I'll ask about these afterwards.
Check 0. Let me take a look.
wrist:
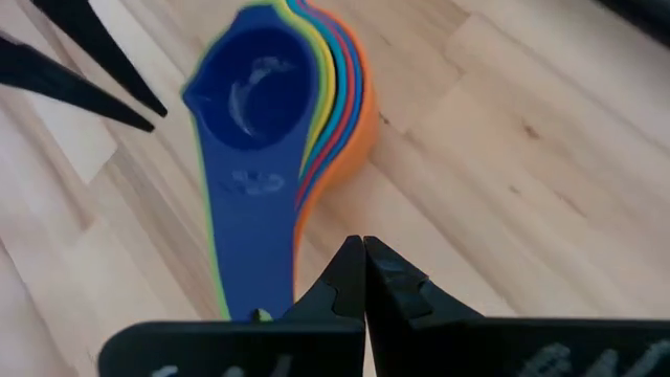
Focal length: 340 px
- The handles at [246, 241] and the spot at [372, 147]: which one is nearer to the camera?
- The handles at [246, 241]
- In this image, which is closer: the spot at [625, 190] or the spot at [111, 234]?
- The spot at [625, 190]
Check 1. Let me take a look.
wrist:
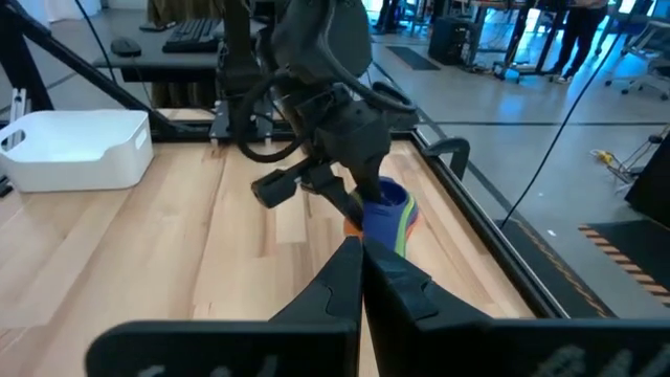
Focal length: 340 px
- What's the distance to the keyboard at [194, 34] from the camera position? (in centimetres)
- 110.4 centimeters
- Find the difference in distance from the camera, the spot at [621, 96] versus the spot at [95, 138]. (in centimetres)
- 331.8 centimeters
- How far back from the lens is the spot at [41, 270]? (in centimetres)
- 40.0 centimeters
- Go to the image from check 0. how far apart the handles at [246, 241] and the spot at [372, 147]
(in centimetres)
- 9.2 centimeters
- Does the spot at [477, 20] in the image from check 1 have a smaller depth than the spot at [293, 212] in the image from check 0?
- No
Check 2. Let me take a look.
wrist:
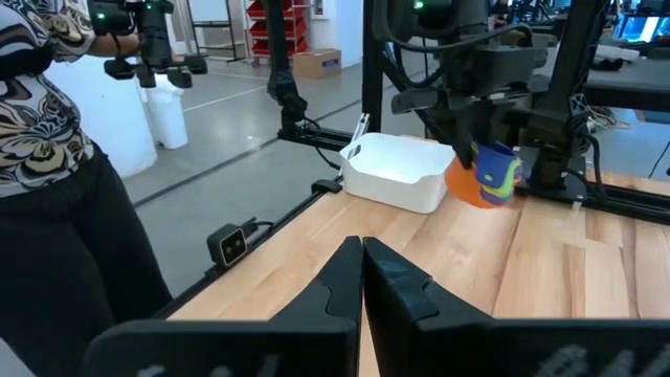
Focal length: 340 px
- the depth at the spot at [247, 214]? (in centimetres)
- 213.8 centimeters
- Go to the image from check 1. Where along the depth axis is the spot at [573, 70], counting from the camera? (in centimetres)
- 420.1 centimeters
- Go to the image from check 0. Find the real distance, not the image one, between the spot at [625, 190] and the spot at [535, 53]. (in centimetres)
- 7.7 centimeters
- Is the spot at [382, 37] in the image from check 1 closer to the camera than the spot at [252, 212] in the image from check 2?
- No
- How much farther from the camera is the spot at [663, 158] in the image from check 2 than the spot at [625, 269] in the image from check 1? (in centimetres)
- 94.4 centimeters
